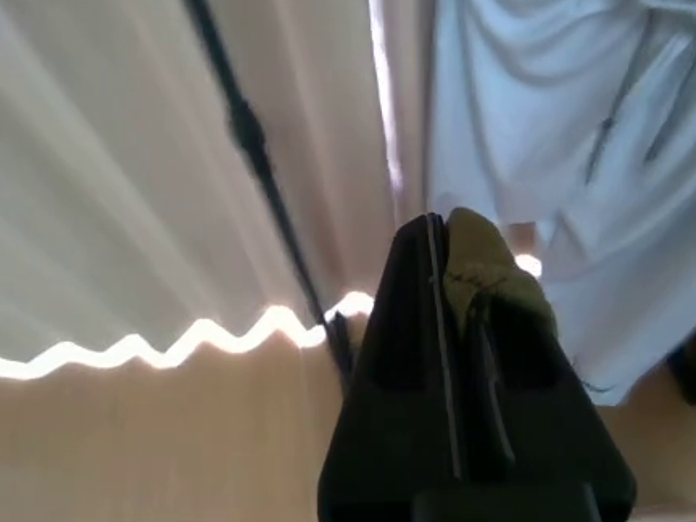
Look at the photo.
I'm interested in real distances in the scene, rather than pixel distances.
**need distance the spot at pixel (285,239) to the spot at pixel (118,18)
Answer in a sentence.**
The distance from the spot at pixel (285,239) to the spot at pixel (118,18) is 335 millimetres.

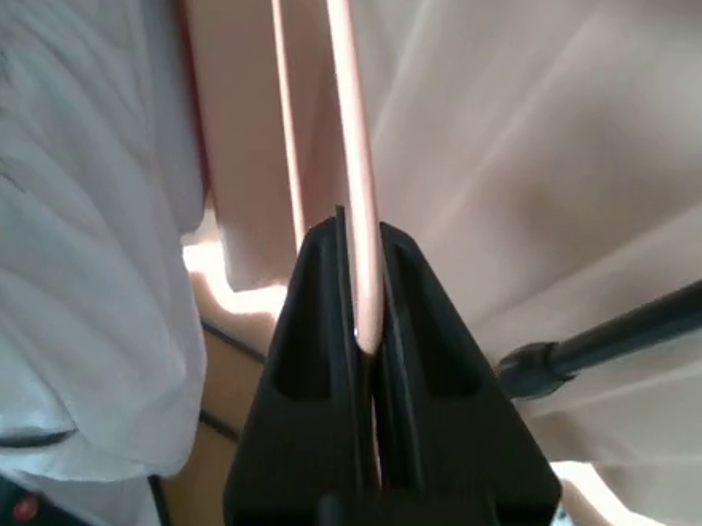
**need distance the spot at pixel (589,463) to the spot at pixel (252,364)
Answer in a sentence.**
The distance from the spot at pixel (589,463) to the spot at pixel (252,364) is 691 millimetres.

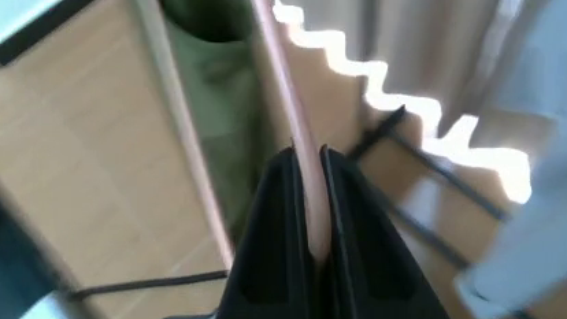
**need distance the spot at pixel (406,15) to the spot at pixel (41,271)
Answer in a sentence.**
The distance from the spot at pixel (406,15) to the spot at pixel (41,271) is 902 millimetres.

